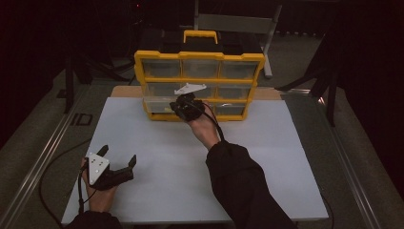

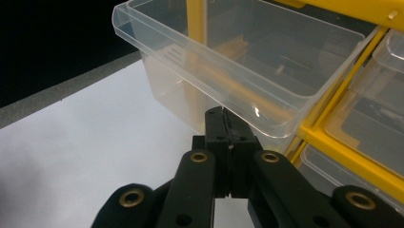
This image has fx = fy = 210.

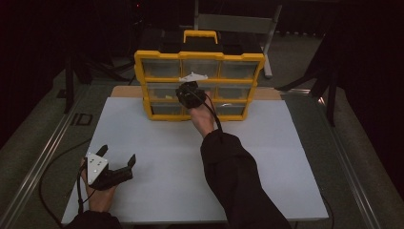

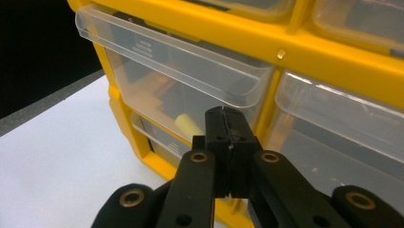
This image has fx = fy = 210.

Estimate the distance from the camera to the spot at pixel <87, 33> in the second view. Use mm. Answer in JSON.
{"result_mm": 1072}
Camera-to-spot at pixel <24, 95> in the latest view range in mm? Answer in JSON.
{"result_mm": 1036}
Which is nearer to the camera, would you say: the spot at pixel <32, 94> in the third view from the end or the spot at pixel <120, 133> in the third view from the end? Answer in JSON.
{"result": "spot at pixel <120, 133> in the third view from the end"}
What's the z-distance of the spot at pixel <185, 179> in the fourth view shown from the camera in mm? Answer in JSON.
{"result_mm": 62}
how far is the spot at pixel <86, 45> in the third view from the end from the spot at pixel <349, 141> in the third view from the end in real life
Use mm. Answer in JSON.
{"result_mm": 1265}
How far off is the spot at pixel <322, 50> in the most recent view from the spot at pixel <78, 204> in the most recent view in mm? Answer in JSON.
{"result_mm": 285}
